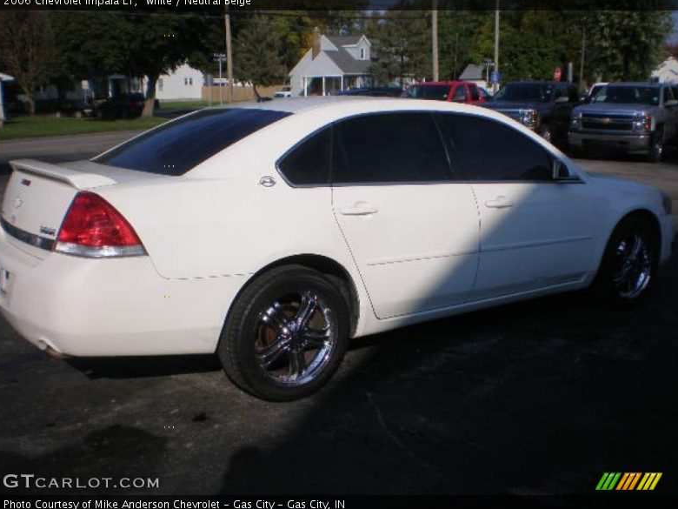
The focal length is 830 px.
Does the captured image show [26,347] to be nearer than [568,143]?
Yes

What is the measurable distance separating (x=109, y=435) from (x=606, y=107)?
18492 mm

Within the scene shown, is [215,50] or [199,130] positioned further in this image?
[215,50]

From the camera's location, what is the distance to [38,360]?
5293 millimetres

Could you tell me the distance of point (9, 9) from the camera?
43916 millimetres

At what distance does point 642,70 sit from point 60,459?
167 ft

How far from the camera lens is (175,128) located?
5.23 m

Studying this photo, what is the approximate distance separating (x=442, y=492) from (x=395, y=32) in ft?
233

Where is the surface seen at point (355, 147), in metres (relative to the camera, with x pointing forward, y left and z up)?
(4.83, -0.09, 0.62)

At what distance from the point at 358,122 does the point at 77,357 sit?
2.08m

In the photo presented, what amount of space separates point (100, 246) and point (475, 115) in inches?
106

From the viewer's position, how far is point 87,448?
13.0 feet

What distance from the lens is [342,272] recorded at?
467cm

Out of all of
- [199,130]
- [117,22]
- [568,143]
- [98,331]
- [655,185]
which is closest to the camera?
[98,331]

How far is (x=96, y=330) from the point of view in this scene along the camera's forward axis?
13.0 ft

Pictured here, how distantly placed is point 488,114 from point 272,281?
211cm

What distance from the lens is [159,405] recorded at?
4.51m

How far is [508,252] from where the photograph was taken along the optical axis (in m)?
5.38

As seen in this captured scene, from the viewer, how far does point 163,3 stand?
46.3 metres

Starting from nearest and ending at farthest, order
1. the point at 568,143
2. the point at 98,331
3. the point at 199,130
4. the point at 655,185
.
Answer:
the point at 98,331 < the point at 199,130 < the point at 655,185 < the point at 568,143

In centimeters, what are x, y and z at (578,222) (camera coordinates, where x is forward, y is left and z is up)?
(579, -168, 23)

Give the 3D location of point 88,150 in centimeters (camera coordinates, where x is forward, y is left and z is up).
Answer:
(2508, 760, 316)

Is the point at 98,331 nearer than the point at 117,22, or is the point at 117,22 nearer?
the point at 98,331
